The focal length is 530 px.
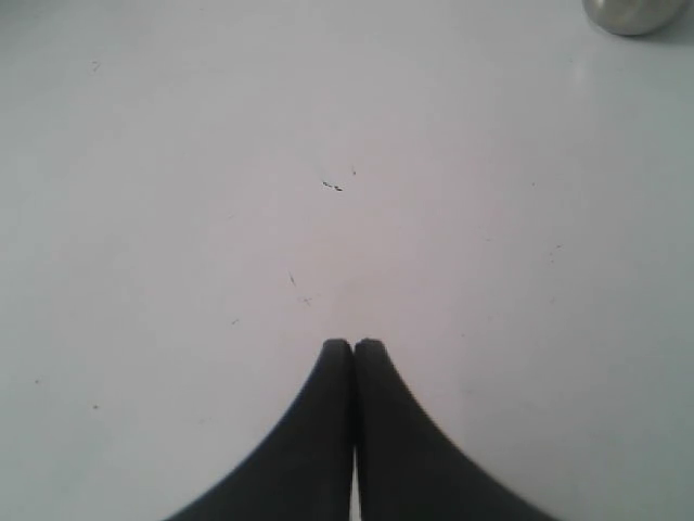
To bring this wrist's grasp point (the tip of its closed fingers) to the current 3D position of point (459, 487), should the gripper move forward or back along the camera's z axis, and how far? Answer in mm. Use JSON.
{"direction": "back", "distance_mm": 54}

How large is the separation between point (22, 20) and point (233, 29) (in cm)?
22.2

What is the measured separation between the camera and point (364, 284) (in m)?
0.27

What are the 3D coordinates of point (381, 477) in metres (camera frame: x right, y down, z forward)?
(0.005, 0.031, 0.068)

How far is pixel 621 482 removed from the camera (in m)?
0.20

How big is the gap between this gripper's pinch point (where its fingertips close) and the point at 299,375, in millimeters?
126

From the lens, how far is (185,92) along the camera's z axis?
1.313ft

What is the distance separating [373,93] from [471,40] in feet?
0.30

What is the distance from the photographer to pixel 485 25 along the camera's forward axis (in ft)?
1.35

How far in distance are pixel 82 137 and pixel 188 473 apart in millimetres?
261

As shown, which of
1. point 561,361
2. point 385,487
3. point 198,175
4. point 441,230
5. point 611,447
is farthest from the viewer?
point 198,175

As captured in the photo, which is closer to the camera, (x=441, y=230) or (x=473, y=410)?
(x=473, y=410)

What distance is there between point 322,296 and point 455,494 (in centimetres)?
20.2

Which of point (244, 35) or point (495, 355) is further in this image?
point (244, 35)

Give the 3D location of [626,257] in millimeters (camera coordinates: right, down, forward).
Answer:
(135, 10, 259)

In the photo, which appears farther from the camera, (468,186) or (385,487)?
(468,186)

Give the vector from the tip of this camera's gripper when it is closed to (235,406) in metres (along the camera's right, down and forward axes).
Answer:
(-0.049, 0.042, 0.114)

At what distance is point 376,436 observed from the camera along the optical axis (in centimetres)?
7.9

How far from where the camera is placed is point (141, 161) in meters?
0.35

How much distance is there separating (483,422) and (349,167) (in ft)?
0.55

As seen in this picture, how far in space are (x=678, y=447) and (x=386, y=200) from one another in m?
0.17

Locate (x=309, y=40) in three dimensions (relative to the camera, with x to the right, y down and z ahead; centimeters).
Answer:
(-2.8, -15.6, 42.7)

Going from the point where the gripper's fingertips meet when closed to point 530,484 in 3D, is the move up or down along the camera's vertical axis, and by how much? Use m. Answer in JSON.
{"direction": "down", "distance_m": 0.060}

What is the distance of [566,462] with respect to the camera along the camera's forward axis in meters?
0.20

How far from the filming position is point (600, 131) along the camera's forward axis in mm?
321

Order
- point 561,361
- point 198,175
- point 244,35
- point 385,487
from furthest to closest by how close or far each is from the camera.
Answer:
point 244,35 → point 198,175 → point 561,361 → point 385,487

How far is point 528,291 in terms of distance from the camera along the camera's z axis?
0.830 feet
